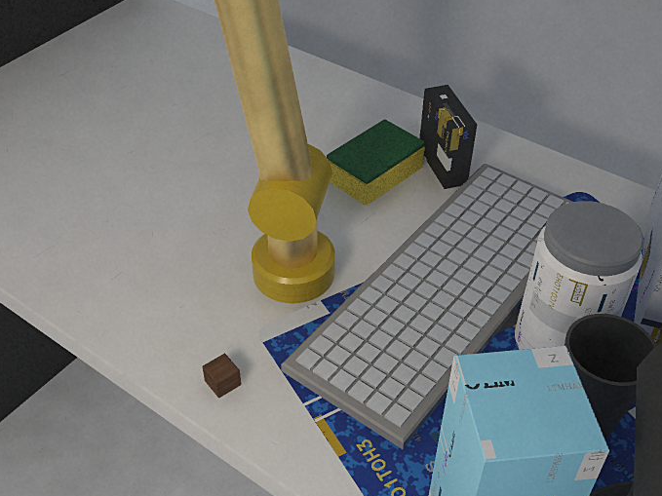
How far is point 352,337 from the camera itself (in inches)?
29.49

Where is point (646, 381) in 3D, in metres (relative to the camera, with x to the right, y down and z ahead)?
(0.193, 0.082, 0.511)

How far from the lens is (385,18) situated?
1.279 m

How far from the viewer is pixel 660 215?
0.790 m

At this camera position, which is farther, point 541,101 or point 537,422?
point 541,101

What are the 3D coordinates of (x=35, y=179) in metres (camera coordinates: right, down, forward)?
(-0.335, -0.077, 0.929)

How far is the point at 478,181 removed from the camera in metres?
0.906

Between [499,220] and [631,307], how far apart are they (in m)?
0.154

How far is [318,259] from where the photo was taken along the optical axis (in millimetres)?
794

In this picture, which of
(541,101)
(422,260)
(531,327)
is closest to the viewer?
(531,327)

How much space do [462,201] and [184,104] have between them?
15.01 inches

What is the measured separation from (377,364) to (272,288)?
0.130 m

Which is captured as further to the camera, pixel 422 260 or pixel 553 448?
pixel 422 260

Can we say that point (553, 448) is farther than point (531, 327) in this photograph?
No

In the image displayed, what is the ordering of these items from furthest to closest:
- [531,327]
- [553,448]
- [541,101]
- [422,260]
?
[541,101] > [422,260] > [531,327] > [553,448]

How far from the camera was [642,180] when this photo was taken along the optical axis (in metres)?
1.176

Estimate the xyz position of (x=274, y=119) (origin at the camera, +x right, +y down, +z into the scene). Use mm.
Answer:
(-46, -104, 668)

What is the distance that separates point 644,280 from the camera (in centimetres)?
78.4

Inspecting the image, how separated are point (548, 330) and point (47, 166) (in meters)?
0.589

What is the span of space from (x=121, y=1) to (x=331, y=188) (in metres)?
0.529

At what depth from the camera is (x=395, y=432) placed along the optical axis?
0.683m

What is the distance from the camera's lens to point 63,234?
2.842ft

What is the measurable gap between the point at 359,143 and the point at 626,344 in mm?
372
